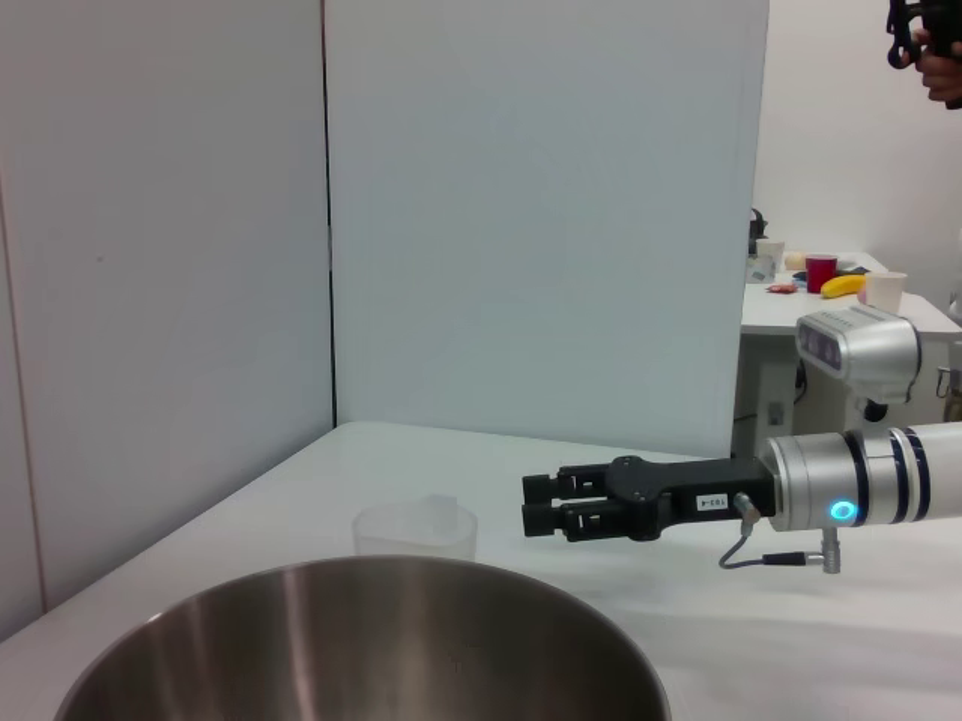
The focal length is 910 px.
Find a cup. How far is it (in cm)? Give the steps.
Pixel: (414, 529)
Opposite edges: (354, 522), (477, 529)
Size in the image = √((477 - 354)² + (529 - 522)²) = 123 px
Actual size ≈ 7.1 cm
Distance = focal length × actual size / size in the image = 910 × 7.1 / 123 = 52.5 cm
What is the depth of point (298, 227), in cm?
84.4
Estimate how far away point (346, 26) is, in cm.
84.7
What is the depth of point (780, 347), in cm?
179.8
